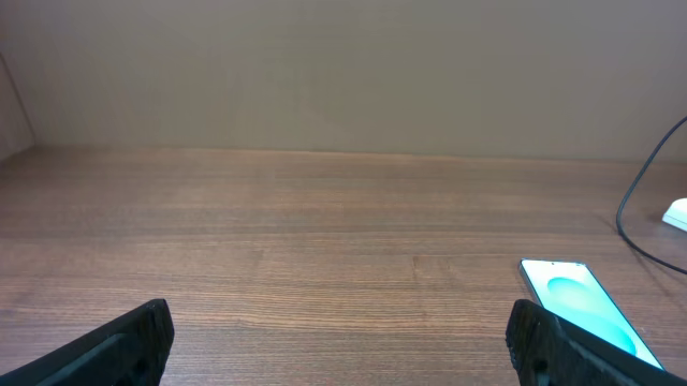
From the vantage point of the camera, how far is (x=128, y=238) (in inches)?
15.68

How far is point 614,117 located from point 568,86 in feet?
0.37

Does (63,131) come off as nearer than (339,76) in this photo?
No

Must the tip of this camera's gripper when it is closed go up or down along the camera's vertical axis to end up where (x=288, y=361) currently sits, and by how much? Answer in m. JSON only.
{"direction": "down", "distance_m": 0.097}

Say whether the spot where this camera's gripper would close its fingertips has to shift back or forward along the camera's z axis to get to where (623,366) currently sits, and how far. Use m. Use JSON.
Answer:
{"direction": "back", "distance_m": 0.036}

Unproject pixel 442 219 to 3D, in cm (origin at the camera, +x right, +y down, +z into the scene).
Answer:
(12.8, 3.3, 45.2)

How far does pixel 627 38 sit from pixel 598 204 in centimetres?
27.1

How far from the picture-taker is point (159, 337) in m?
0.09

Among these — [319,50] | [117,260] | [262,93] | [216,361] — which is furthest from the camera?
[262,93]

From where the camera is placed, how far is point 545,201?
50.3 cm

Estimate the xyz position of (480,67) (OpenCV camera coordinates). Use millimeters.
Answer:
(221, -207, 562)

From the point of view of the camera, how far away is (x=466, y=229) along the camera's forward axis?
0.43 m

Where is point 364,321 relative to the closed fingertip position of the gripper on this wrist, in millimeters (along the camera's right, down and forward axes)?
(19, 79, 212)

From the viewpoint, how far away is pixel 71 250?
378 mm

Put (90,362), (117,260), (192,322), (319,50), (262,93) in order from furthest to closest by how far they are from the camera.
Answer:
(262,93) → (319,50) → (117,260) → (192,322) → (90,362)

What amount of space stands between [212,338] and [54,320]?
0.466 ft

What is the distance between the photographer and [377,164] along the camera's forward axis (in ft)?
1.94

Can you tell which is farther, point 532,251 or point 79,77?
point 79,77

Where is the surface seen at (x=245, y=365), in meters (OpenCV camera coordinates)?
(-0.076, 0.132, 0.267)

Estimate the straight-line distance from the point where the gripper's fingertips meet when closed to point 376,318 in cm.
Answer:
23.0

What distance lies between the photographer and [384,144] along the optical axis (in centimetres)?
63.3

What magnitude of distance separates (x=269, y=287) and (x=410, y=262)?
151 mm

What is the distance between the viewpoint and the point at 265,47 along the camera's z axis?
0.55 metres

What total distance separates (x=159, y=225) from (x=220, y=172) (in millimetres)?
151

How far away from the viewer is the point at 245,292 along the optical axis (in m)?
0.33

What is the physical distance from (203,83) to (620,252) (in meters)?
0.64

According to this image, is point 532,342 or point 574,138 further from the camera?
point 574,138
